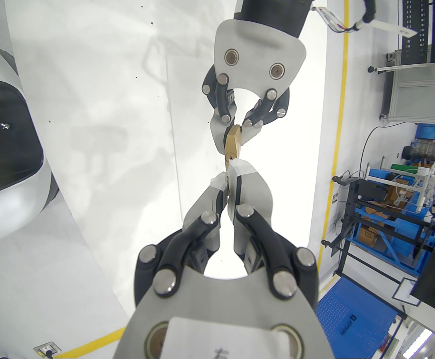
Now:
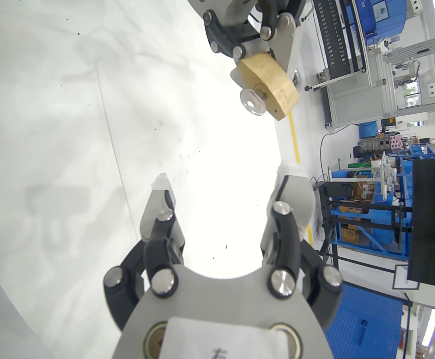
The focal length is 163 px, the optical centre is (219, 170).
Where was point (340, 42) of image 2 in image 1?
[422, 23]
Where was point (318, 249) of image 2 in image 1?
[330, 240]
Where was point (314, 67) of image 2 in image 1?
[385, 45]
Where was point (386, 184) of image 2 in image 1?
[426, 197]
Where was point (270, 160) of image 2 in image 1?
[307, 158]
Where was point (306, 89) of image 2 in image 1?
[369, 70]
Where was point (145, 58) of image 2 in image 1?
[210, 50]
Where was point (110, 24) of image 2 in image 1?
[181, 13]
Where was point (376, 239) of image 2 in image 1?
[393, 247]
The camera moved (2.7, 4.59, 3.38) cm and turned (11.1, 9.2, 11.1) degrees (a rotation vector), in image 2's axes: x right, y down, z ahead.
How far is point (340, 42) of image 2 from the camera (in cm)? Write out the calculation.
Same point in image 1: (422, 23)
Lens distortion: too large to triangulate
Depth by eye ~ 195.6 cm
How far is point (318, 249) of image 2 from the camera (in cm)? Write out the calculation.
Same point in image 1: (330, 240)
Lens distortion: small
Corrected for the turn = (330, 240) rotated by (-11.1, -9.2, -11.1) degrees = (317, 250)
Shift in x = 317 - 318 = -1 px, too small to triangulate
Depth by eye ~ 238.0 cm
